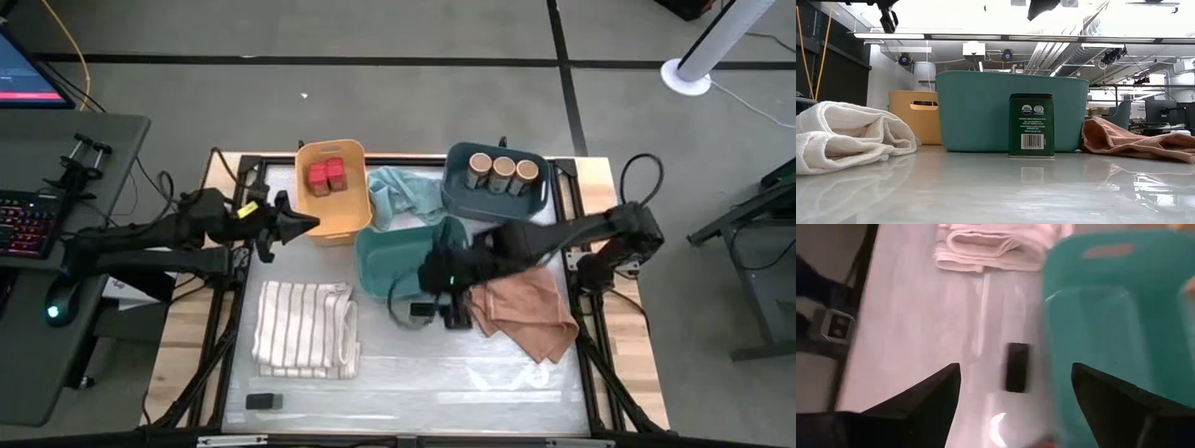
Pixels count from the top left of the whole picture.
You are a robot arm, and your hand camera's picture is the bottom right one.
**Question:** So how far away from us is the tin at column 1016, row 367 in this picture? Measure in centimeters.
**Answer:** I'd say 31.5 centimeters.

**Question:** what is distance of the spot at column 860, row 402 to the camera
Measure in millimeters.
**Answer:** The camera is 316 millimeters from the spot at column 860, row 402.

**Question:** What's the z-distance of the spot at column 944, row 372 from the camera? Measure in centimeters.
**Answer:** That's 9.0 centimeters.

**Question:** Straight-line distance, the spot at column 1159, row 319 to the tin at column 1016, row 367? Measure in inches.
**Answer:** I get 8.7 inches.

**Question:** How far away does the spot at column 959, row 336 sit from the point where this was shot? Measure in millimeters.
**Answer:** I'd estimate 327 millimeters.

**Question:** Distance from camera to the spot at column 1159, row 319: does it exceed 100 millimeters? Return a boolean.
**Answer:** True

